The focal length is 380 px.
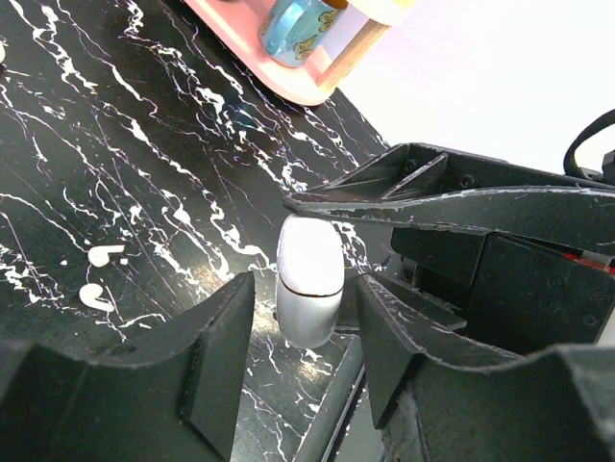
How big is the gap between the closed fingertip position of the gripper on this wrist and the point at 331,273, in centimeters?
2.5

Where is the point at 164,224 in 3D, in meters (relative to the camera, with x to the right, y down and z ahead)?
(-0.152, -0.010, 0.394)

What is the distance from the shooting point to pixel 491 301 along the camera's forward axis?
0.563ft

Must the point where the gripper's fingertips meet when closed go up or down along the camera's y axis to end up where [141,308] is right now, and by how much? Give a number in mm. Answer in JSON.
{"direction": "down", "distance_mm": 50}

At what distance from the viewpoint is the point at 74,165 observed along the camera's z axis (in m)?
0.36

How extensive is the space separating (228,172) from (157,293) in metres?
0.18

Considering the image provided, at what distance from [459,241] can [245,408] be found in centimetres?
28.7

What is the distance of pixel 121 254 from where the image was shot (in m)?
0.36

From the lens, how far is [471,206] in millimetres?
138

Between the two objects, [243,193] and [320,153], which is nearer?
[243,193]

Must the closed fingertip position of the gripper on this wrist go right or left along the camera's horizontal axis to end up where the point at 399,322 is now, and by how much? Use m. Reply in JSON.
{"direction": "right", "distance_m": 0.025}

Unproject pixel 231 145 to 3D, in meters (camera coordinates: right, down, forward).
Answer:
(-0.102, -0.116, 0.489)

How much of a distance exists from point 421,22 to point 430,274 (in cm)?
56.9

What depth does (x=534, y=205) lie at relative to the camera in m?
0.13

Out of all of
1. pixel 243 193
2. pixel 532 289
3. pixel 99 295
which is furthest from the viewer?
pixel 243 193

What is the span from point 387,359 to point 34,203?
361 mm

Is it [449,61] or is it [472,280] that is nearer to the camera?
[472,280]

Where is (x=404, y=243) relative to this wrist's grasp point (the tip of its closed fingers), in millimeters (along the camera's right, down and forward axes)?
(54, -15, 54)

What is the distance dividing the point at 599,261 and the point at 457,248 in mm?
54

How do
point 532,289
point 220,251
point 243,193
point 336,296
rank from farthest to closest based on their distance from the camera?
1. point 243,193
2. point 220,251
3. point 532,289
4. point 336,296

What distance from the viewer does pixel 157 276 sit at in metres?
0.37

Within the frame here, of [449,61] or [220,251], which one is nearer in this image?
[220,251]

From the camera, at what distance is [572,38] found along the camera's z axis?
0.56 m

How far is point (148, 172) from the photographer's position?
0.41 m

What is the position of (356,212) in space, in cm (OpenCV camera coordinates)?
(1.8, -0.8, 14.2)

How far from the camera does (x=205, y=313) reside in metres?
0.10

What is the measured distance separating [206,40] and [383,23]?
25.3 cm
